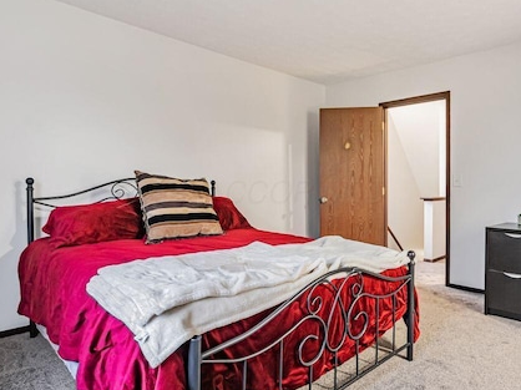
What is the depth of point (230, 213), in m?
3.232
